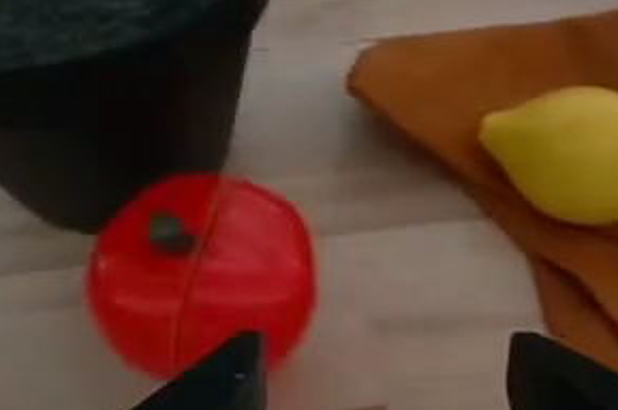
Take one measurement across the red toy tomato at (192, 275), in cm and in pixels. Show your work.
Real size ≈ 5.5 cm
Opposite edges: (86, 284), (312, 265)
Size in pixels = √((312 - 86)² + (284 - 265)²) = 227 px
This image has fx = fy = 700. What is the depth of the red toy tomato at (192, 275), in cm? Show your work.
Distance = focal length × real size / size in pixels = 700 × 5.5 / 227 = 17.0 cm
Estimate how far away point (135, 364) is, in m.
0.170
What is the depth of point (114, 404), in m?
0.204
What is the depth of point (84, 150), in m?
0.171
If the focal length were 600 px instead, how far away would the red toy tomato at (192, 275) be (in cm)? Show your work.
Distance = focal length × real size / size in pixels = 600 × 5.5 / 227 = 14.5 cm
